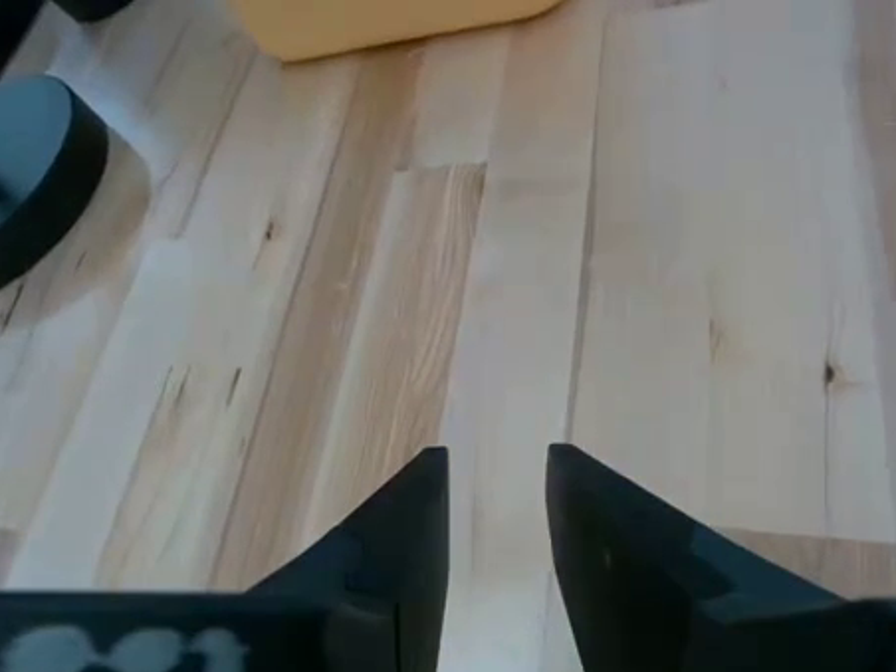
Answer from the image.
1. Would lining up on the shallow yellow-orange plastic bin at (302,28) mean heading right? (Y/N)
N
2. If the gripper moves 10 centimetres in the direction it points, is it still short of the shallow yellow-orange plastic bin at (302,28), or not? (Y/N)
Y
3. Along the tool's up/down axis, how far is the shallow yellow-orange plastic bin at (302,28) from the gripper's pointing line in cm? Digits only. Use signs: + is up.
10.5
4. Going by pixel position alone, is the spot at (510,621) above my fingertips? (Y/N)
N
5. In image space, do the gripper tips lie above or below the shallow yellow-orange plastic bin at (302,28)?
below
